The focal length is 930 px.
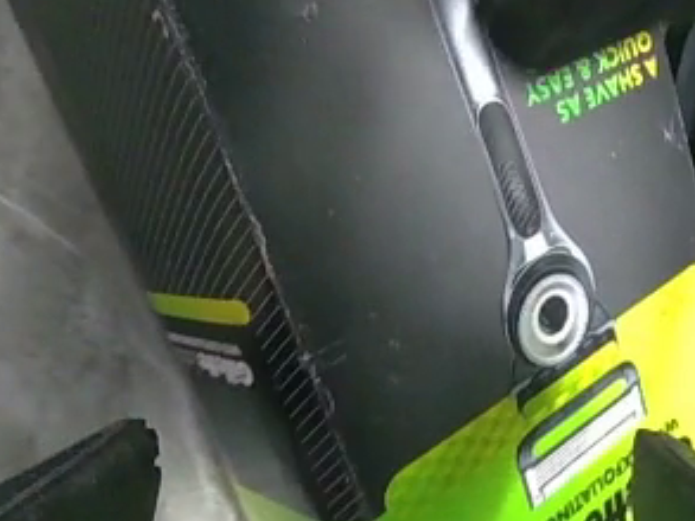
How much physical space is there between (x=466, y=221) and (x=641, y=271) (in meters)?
0.045

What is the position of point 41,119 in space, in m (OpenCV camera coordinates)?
(-0.053, -0.024, 0.168)

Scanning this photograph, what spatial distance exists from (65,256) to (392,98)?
6.8cm

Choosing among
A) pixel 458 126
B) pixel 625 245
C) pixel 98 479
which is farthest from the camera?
pixel 625 245

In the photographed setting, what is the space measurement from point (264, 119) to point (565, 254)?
62mm

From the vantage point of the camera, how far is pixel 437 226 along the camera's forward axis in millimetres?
147

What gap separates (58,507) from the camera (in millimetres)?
111

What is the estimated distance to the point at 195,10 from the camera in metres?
0.125

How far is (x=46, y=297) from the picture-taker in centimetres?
16.8

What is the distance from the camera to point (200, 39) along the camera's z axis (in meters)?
0.125

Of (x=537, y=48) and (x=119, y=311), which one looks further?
(x=119, y=311)

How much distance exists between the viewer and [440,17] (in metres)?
0.147

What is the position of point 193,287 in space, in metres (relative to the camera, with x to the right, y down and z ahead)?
(-0.024, 0.004, 0.148)

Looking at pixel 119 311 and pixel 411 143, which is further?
pixel 119 311

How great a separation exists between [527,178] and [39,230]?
0.085 meters

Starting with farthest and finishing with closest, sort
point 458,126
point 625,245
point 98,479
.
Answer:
point 625,245, point 458,126, point 98,479

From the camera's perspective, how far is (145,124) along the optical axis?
139 mm

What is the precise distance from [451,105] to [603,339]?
0.054 m

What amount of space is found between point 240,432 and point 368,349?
34 mm

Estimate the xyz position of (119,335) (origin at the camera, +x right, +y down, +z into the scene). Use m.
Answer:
(-0.042, 0.014, 0.175)

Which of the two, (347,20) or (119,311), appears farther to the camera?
(119,311)

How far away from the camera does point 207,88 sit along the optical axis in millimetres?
126

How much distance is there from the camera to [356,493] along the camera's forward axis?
0.141 metres
